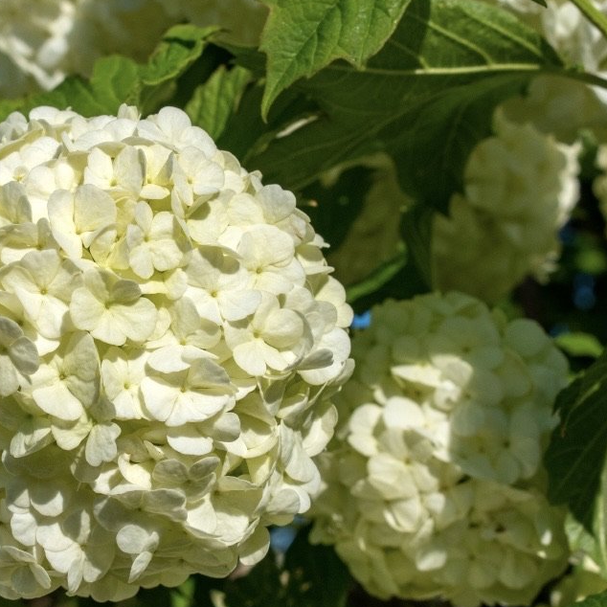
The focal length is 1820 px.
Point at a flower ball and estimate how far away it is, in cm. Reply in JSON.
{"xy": [102, 355], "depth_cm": 27.2}
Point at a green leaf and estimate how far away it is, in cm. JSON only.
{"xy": [415, 100], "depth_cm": 33.5}
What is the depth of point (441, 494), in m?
0.33
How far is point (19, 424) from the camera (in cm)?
27.4
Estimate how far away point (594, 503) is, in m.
0.33
